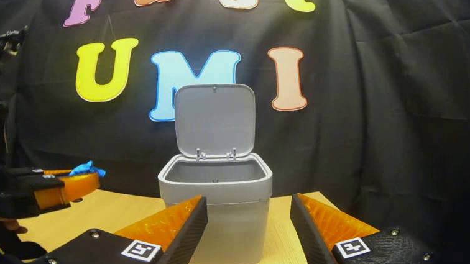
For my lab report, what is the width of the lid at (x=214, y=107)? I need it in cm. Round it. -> 20 cm.
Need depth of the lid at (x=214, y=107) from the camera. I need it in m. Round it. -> 0.46 m.
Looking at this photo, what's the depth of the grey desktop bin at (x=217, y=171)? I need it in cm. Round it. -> 47 cm.
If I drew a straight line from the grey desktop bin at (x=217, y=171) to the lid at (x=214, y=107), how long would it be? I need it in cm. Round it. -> 18 cm.
